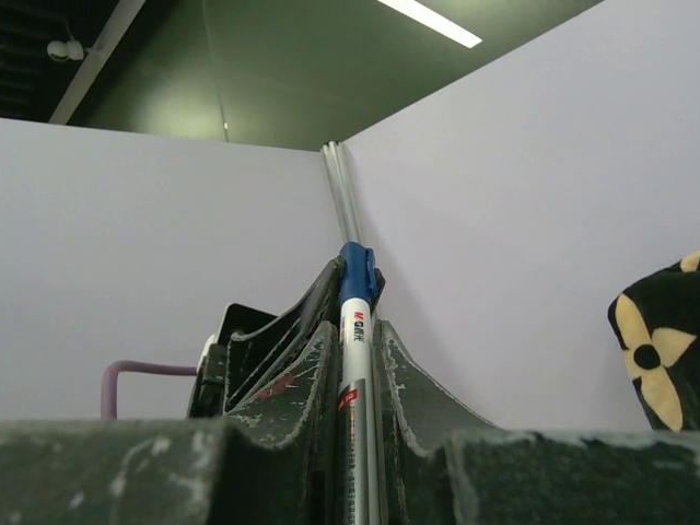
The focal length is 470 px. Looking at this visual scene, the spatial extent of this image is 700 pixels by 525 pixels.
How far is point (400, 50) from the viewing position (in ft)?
5.064

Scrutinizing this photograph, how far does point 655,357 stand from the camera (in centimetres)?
53.0

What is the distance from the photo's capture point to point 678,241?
0.598 metres

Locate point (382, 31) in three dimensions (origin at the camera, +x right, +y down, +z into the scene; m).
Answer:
(0.108, -0.764, 1.557)

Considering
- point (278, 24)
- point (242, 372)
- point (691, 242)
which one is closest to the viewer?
point (242, 372)

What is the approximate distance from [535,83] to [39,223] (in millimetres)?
743

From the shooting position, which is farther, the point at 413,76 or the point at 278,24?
the point at 278,24

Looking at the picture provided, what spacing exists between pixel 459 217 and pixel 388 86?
897 mm

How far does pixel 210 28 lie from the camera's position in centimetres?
203.8

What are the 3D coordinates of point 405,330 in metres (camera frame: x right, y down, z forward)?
(0.110, 0.135, 0.933)

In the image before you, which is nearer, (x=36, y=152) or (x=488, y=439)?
(x=488, y=439)

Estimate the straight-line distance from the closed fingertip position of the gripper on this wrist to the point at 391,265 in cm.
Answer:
80.4

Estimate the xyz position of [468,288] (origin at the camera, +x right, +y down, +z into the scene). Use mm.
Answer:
(210, 45, 827)

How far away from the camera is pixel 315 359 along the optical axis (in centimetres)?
10.7

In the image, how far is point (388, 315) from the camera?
959 mm

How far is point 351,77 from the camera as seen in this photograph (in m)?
1.642

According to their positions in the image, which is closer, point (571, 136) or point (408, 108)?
point (571, 136)

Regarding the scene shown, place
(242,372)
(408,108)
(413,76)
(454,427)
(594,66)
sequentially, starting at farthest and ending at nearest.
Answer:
(413,76) > (408,108) > (594,66) > (242,372) > (454,427)

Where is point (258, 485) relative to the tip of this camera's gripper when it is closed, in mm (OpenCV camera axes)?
(-10, -6, -115)

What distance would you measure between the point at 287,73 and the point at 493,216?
1.301 meters

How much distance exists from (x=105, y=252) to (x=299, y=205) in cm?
37.1

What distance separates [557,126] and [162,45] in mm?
2084

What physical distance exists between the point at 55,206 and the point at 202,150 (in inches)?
10.17

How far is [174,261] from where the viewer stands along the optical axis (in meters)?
0.751

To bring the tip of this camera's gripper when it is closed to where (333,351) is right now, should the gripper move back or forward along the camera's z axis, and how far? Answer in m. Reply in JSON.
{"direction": "back", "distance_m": 0.035}

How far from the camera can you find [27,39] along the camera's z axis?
231.9cm

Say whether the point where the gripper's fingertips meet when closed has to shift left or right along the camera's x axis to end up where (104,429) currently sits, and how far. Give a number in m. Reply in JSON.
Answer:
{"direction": "left", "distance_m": 0.021}
